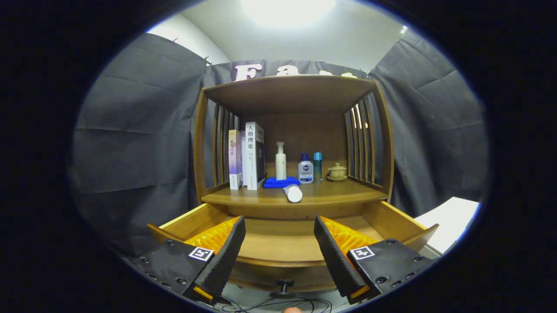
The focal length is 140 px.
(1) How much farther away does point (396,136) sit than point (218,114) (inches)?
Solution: 17
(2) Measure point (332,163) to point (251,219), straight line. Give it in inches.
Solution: 18
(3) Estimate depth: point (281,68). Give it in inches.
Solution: 42
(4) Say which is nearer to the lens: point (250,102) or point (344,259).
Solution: point (344,259)
